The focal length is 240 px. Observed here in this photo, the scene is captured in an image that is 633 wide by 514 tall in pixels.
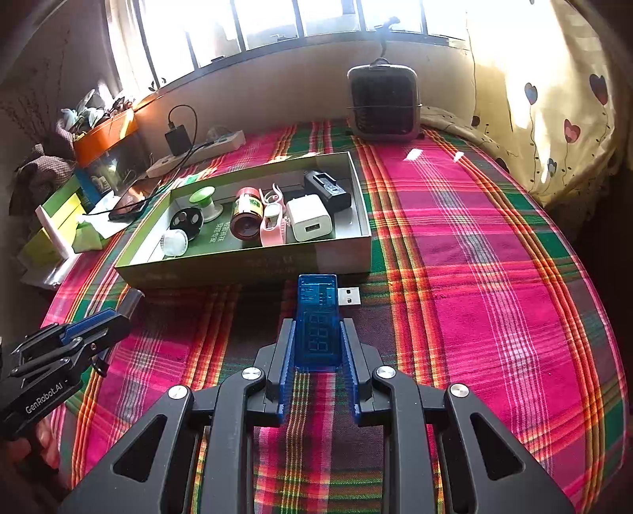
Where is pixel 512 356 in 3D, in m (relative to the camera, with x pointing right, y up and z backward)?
(0.128, -0.059, -0.110)

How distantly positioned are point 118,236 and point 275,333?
35.9 centimetres

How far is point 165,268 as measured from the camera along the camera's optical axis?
17.9 centimetres

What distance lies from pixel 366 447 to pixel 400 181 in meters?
0.263

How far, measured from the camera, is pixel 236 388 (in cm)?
7.1

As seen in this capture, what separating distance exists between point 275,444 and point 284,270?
4.64 inches

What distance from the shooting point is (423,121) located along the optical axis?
403 millimetres

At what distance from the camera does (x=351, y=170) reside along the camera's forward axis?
240 millimetres

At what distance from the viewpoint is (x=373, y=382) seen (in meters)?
0.076

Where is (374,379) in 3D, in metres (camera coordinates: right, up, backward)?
(0.021, -0.040, -0.076)

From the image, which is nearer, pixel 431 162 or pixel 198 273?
pixel 198 273

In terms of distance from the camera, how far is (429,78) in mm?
387

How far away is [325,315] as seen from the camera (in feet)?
0.403

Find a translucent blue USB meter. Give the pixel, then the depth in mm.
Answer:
(319, 320), 122 mm

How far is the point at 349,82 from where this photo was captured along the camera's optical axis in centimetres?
30.4

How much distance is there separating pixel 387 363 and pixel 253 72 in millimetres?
620

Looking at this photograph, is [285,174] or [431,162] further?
[431,162]

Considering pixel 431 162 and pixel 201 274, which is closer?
pixel 201 274
